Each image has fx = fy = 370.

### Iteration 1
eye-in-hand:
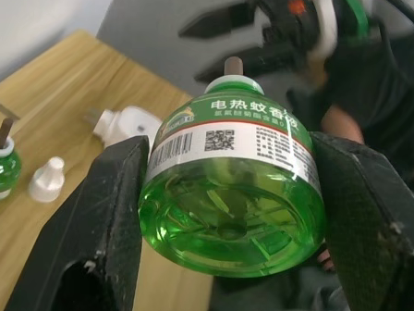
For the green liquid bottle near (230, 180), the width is 4.8 centimetres.
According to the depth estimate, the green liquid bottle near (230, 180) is 7.4 centimetres from the camera.

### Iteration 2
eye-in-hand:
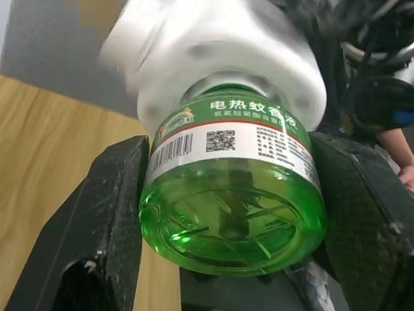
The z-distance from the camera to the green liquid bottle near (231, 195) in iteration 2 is 7.4 centimetres.
